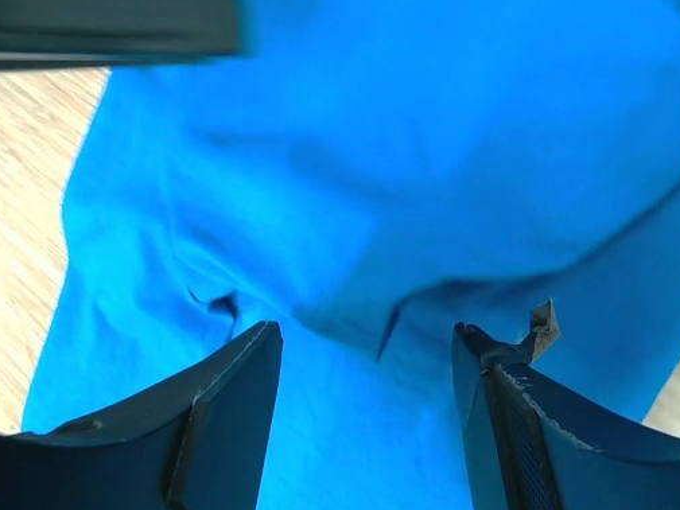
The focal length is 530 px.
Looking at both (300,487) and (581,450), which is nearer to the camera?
(581,450)

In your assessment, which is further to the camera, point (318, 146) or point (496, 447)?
point (318, 146)

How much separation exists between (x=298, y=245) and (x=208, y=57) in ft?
0.213

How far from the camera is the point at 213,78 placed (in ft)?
0.653

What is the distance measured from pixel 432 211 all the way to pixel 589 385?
0.066 meters

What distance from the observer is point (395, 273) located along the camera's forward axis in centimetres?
16.1

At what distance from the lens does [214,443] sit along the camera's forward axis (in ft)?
0.297

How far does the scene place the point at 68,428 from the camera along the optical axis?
7.2 cm

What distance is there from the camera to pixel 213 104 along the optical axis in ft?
0.647

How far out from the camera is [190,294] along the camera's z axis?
7.85 inches

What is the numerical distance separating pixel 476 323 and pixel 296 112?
9.2cm

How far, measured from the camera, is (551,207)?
141 mm

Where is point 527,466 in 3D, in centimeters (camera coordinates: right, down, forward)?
(2.9, 3.3, 7.9)

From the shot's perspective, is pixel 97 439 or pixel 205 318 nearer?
pixel 97 439

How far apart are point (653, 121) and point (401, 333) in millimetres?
90

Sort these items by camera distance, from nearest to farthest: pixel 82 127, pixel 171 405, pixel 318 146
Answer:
1. pixel 171 405
2. pixel 318 146
3. pixel 82 127

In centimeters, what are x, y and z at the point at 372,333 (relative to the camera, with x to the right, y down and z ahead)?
(1.0, 2.5, 16.7)

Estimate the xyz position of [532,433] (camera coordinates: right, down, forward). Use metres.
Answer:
(0.029, 0.027, 0.077)

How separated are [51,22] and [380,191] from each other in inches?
3.62

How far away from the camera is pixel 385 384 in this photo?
6.61 inches

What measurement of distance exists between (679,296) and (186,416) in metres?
0.122

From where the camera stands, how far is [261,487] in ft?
0.627

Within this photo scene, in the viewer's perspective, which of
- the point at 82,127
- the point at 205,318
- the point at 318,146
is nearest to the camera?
the point at 318,146
